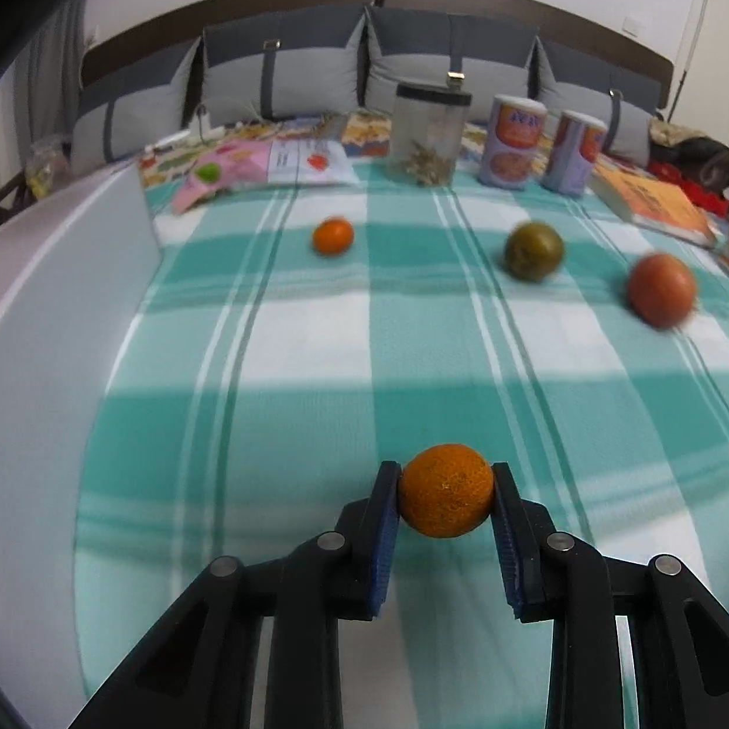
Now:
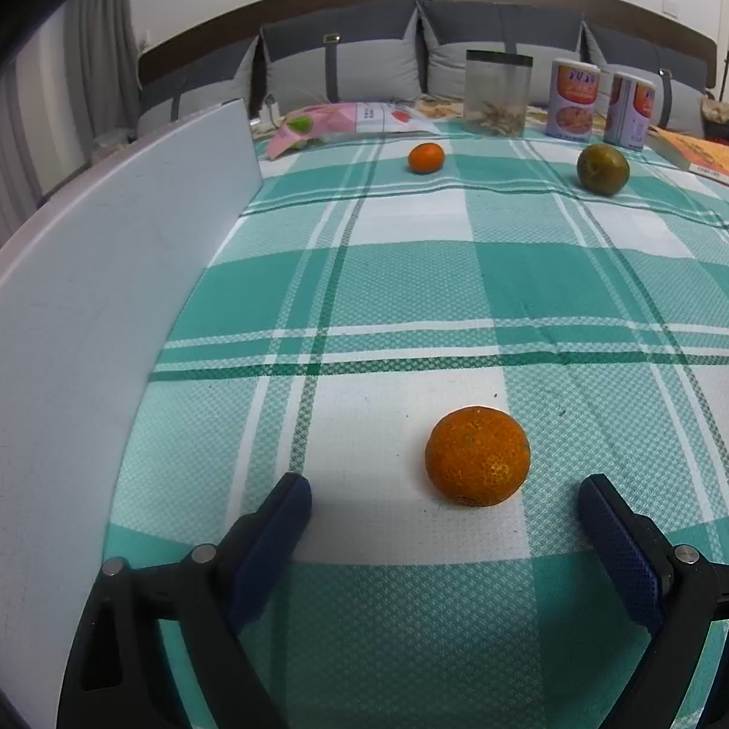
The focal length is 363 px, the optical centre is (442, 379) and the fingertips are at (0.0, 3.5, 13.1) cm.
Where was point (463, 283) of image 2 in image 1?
[357, 461]
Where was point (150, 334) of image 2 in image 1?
[62, 485]
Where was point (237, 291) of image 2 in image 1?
[134, 444]
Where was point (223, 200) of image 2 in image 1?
[115, 302]
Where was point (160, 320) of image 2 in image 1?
[68, 466]
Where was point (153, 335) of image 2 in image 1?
[66, 486]
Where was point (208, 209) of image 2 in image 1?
[100, 312]
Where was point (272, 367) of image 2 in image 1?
[180, 558]
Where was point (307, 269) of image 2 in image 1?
[197, 422]
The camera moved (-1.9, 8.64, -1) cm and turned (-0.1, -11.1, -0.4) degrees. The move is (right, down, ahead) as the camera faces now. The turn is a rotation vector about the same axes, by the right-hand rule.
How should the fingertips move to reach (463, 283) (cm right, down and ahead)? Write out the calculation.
Same point in image 1: (357, 461)
Lens distortion: small
With the camera's turn undone = (357, 461) rotated by (0.1, 11.1, 0.4) degrees = (428, 458)
Shift in y = 458 - 283 = 175 px
Pixels from centre = 458 - 379 = 79 px
Depth = (focal length * move down - pixels from centre * move ahead) / shift = (363 * 8.64 - 79 * (-1)) / 175 = (3136.32 - (-79)) / 175 = 3215.32 / 175 = 18.4 cm
Right of the camera = (x - centre x) * depth / focal length = (463 - 442) * 18.4 / 363 = 1.1 cm
Down from the camera = (y - centre y) * depth / focal length = (283 - 379) * 18.4 / 363 = -4.9 cm
From the fingertips = (right, down, depth) - fingertips = (1.1, -4.9, 18.4) - (0.0, 3.5, 13.1) = (1.1, -8.4, 5.3) cm
Between the fingers? no
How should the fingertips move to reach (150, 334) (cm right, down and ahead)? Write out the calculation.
Same point in image 1: (62, 485)
Lens distortion: too large to triangulate
Depth by eye ≈ 14.7 cm
Right of the camera ≈ -15.7 cm
Down from the camera ≈ -2.5 cm
From the fingertips = (right, down, depth) - fingertips = (-15.7, -2.5, 14.7) - (0.0, 3.5, 13.1) = (-15.7, -6.0, 1.6) cm
Between the fingers? no
